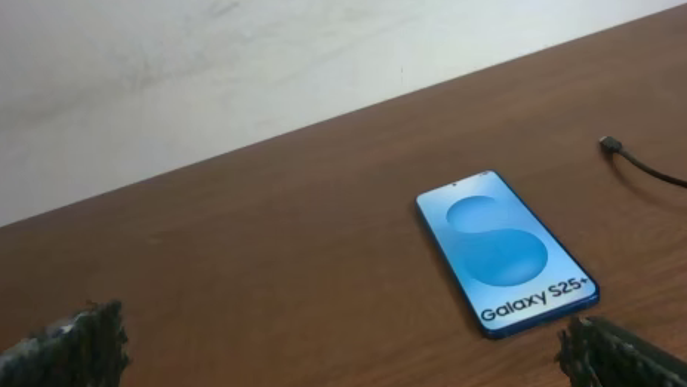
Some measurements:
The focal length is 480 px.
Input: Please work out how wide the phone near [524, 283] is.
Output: 2.9 in
